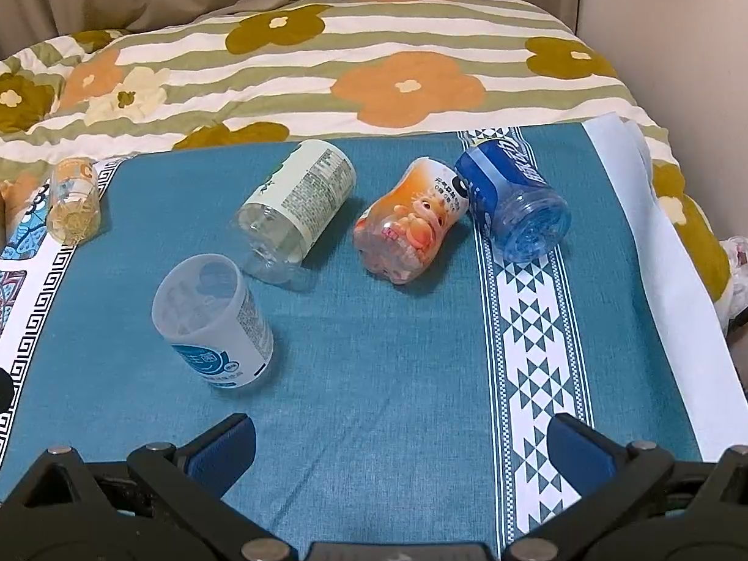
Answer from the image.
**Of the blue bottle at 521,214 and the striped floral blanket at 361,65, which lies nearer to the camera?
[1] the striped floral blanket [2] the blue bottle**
[2]

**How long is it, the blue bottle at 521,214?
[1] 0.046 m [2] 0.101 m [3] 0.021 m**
[2]

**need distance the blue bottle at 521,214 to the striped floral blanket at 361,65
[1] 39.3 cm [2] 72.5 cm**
[2]

